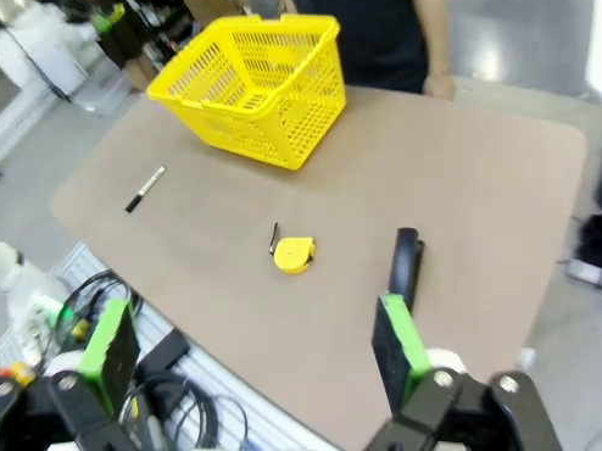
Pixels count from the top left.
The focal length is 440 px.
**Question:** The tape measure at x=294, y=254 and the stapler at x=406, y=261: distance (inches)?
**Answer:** 7.3 inches

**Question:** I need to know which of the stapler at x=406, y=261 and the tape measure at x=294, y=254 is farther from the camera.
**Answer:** The tape measure

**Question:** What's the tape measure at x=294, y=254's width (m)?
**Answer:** 0.063 meters

